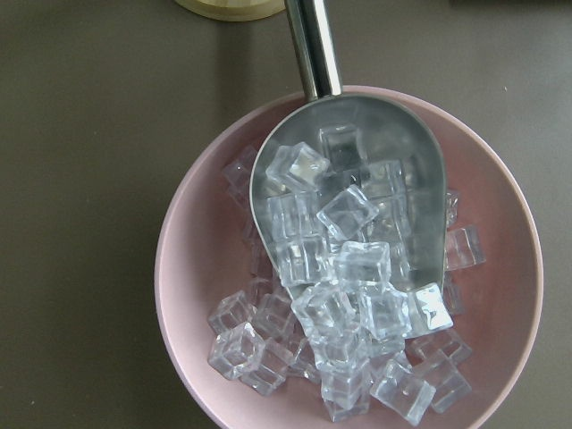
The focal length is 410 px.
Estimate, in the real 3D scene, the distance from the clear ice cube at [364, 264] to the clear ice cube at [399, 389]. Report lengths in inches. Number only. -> 2.8
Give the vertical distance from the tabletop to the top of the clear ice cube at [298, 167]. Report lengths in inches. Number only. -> 3.9
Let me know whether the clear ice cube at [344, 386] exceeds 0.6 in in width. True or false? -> true
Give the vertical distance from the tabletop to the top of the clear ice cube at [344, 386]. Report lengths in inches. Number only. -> 3.2
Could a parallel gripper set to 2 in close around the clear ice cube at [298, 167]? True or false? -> true
